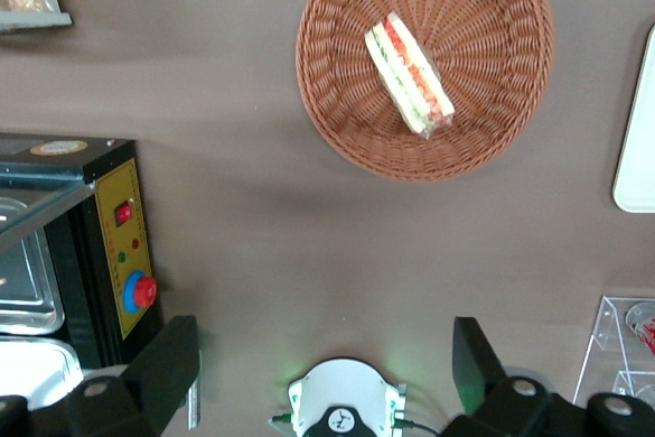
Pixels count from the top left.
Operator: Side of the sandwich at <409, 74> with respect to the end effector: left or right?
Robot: Right.
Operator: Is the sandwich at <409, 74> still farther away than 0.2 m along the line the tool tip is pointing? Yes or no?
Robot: Yes.
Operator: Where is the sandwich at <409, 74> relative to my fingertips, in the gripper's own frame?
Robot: Right: 0.065 m / up: 0.118 m / forward: 0.327 m.
